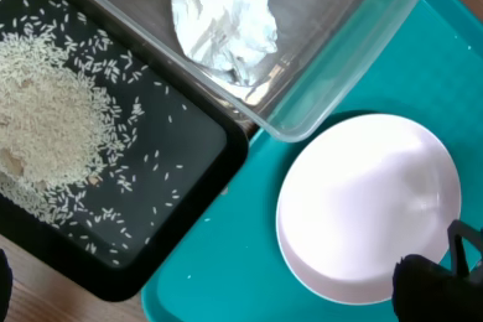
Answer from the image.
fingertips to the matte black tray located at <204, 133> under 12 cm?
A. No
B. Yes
A.
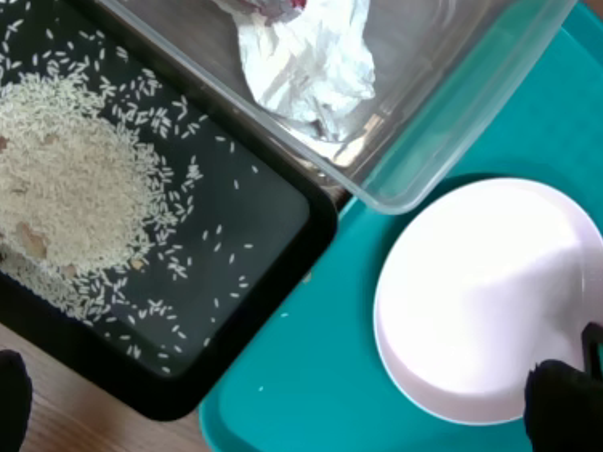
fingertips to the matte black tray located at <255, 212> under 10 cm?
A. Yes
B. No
B.
